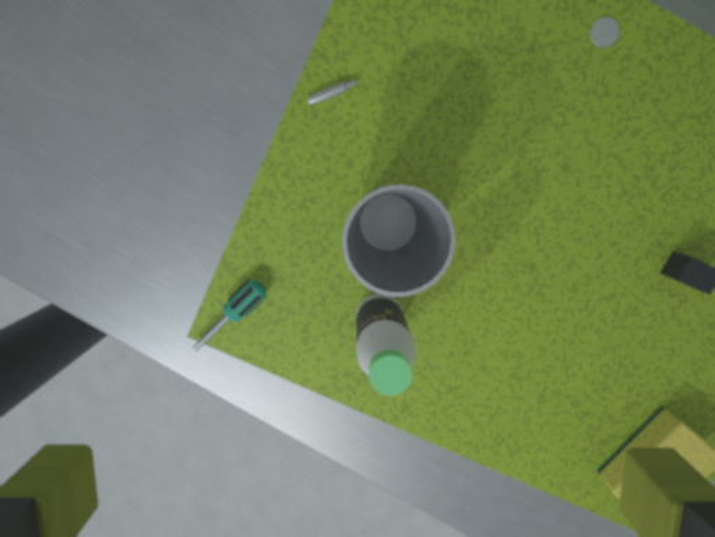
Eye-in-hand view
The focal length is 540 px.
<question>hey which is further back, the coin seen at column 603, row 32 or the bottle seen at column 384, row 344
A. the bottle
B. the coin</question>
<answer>B</answer>
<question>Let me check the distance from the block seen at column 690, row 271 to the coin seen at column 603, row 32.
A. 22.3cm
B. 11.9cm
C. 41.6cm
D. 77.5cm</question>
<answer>A</answer>
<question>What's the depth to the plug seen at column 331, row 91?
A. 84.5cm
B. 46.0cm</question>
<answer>B</answer>
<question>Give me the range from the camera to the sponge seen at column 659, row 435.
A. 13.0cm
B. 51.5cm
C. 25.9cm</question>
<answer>B</answer>
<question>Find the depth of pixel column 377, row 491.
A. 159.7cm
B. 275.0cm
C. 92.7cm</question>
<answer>A</answer>
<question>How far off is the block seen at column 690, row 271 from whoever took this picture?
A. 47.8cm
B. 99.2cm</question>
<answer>A</answer>
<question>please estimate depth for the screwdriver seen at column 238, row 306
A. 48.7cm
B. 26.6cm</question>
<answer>A</answer>
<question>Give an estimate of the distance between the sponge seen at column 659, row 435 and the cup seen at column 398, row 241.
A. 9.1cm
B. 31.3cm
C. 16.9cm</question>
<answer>B</answer>
